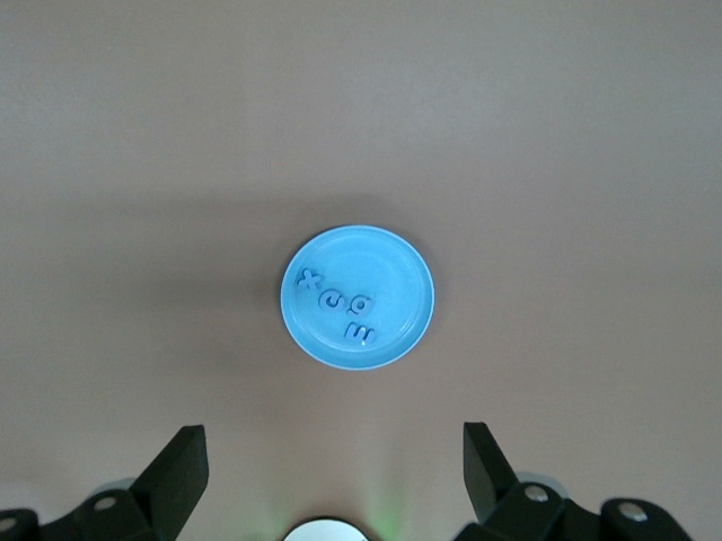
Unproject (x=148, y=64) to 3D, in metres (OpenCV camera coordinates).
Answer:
(-0.248, -0.240, 0.499)

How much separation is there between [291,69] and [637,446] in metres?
0.735

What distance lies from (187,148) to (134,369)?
315 millimetres

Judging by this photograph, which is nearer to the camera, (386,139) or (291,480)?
(386,139)

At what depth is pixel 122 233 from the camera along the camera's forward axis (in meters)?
0.553

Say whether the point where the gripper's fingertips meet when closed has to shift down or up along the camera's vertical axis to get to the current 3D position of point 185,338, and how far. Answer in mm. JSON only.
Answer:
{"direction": "down", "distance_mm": 31}

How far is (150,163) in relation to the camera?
530mm

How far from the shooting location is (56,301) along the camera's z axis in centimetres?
57.5

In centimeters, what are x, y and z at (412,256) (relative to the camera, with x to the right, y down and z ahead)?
(6.2, -2.0, 55.4)

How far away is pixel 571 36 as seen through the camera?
50.5cm

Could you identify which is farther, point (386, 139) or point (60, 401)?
point (60, 401)

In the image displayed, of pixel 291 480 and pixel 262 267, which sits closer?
pixel 262 267

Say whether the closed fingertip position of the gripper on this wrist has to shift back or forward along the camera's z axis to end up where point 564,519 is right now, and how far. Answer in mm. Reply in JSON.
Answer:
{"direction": "back", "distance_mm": 66}

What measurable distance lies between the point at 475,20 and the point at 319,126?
0.708 feet

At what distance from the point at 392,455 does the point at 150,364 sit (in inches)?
14.74

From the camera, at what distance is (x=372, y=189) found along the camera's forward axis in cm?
54.8

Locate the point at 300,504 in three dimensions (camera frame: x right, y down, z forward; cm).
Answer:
(-9.8, 36.3, 67.8)

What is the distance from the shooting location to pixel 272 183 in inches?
21.32

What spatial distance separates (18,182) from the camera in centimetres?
53.1

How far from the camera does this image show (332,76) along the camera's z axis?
0.509 metres

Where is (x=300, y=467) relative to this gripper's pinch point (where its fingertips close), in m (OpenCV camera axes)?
(-0.084, 0.236, 0.495)

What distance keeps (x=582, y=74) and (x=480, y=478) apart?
54.0 centimetres

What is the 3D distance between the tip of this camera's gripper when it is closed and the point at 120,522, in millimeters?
80

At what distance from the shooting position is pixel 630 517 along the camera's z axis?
0.303ft

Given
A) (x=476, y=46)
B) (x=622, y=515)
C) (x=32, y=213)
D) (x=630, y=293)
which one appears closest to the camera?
(x=622, y=515)

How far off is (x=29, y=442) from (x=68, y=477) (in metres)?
0.076

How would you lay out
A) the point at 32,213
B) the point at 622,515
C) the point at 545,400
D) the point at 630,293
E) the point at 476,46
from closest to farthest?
the point at 622,515 → the point at 476,46 → the point at 32,213 → the point at 630,293 → the point at 545,400
